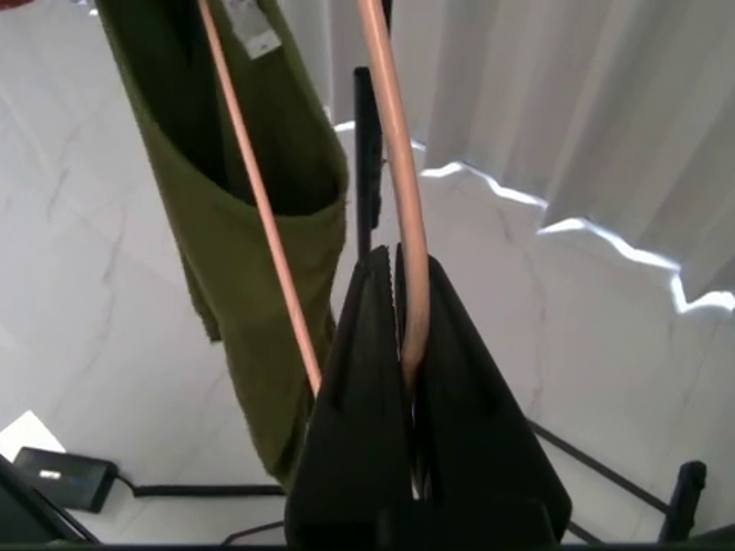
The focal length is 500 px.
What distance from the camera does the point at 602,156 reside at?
4.245 ft

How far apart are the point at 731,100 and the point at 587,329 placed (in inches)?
23.20

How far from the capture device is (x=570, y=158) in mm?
1305

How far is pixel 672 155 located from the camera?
1.186 metres

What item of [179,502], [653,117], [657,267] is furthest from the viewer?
[657,267]

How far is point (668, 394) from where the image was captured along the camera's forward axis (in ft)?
3.865

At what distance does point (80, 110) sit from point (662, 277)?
2009 mm

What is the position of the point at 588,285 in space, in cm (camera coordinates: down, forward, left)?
(2.7, 136.1, -59.8)

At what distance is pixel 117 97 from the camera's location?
1.819m

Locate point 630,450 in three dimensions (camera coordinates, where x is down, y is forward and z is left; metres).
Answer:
(0.386, 1.098, -0.576)

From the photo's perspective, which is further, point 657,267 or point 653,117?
point 657,267

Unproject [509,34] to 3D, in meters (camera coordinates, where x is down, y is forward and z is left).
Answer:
(-0.604, 1.243, -0.352)

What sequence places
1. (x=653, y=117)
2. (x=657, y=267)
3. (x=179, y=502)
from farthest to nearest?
(x=657, y=267) > (x=653, y=117) > (x=179, y=502)

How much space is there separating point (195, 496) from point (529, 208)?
1192mm

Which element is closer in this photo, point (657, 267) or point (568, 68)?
point (568, 68)

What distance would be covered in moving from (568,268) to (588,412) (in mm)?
419

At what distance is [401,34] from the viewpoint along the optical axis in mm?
1408

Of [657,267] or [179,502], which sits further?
[657,267]

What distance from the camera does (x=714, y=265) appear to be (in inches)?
48.53

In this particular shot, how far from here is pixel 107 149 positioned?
1.661 meters

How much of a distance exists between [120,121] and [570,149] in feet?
4.937

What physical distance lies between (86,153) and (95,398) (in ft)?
3.038

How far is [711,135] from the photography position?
43.35 inches
